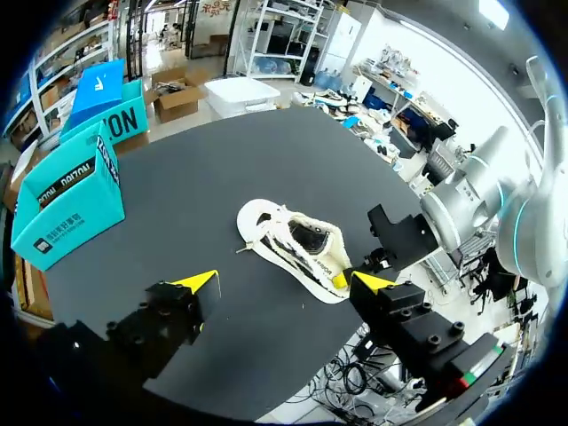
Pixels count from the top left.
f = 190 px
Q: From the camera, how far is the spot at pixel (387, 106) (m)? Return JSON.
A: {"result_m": 3.4}
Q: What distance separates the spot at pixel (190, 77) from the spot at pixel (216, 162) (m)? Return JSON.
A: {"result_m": 2.1}
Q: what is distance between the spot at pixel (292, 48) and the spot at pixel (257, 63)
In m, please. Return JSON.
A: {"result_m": 0.8}
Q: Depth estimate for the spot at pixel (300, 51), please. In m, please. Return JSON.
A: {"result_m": 2.6}
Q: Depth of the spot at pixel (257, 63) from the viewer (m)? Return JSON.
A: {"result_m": 2.4}
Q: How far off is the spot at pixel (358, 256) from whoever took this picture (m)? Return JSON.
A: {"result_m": 0.4}
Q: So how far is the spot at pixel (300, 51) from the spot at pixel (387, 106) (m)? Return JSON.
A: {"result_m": 2.3}
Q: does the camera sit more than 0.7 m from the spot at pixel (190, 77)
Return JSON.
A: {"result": true}
